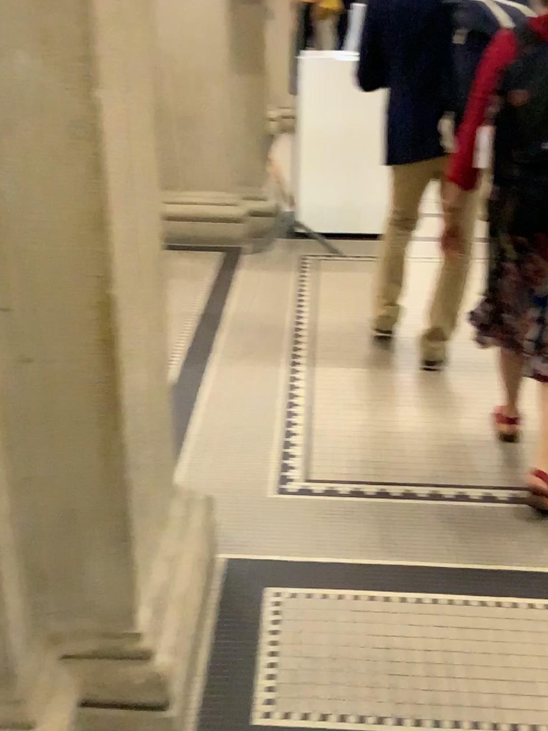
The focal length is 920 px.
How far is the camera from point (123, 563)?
175 centimetres

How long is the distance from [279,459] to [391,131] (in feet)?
4.36

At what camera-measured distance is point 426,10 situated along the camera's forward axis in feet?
10.6

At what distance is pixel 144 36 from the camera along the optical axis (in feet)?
5.73

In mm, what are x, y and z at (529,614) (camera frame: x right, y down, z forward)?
(642, 627, 2281)

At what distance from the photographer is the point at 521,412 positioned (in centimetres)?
329

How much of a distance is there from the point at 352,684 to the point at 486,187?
137 cm

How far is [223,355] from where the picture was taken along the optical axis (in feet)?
12.6

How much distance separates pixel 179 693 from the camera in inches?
77.7

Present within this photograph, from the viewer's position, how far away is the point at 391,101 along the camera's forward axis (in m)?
3.46

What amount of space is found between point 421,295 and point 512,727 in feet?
7.12

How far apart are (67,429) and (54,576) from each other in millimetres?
329

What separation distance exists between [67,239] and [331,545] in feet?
4.44

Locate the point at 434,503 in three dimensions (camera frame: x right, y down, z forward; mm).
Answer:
(487, 417, 2769)

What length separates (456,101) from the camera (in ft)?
10.5

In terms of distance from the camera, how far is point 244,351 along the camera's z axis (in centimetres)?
389

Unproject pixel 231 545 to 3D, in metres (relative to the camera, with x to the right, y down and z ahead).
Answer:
(-0.12, 0.51, 2.55)

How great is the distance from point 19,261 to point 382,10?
2303 mm
